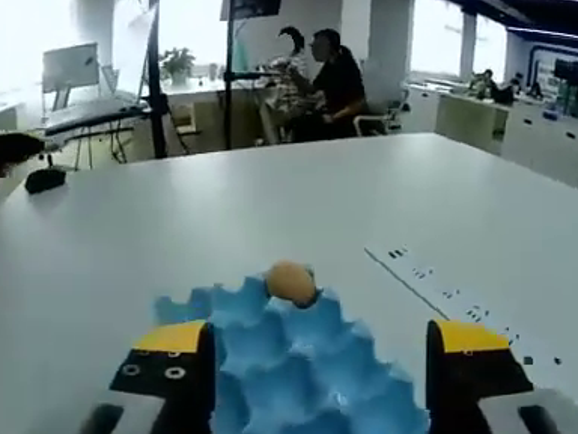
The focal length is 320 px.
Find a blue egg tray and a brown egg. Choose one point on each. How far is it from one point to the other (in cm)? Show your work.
Blue egg tray: pixel (321, 425), depth ~ 13.8 cm
Brown egg: pixel (291, 282), depth ~ 24.5 cm
Gap in the image plane ~ 5.9 cm
Depth gap = 24.5 - 13.8 = 10.7 cm
Distance = sqrt(gap in the image plane**2 + depth gap**2) = sqrt(5.9**2 + 10.7**2) = 12.2 cm
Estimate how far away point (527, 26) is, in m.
4.942
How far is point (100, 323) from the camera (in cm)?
21.7
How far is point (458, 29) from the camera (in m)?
5.289
